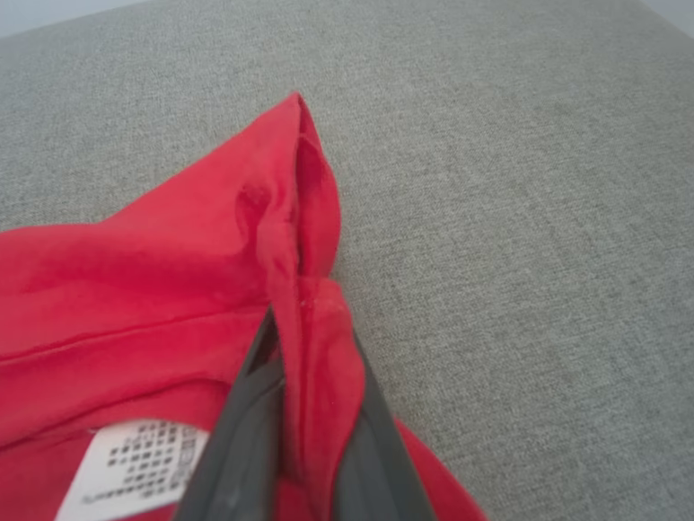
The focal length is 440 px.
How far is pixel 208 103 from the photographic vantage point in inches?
7.83

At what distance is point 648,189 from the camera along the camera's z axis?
0.170 meters

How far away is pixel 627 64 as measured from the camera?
22.1cm

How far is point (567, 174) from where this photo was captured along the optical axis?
0.574ft

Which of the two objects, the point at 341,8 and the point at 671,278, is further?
the point at 341,8

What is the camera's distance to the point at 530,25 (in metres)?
0.240

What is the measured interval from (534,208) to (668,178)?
0.188ft

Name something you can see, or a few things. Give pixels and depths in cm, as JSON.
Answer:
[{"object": "garment", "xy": [59, 298], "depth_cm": 12.9}]

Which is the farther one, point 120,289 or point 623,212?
point 623,212

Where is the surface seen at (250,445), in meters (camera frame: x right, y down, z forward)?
(-0.014, 0.027, 0.063)

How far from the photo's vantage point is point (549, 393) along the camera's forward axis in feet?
0.416

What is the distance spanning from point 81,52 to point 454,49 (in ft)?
0.673

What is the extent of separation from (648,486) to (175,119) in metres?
0.211

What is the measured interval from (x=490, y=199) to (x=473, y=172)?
0.56 inches

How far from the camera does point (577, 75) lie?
0.700 ft

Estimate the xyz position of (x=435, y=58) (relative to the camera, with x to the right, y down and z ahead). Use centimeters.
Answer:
(4.4, -10.0, 21.9)

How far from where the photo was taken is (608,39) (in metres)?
0.235

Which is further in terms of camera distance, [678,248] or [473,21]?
[473,21]
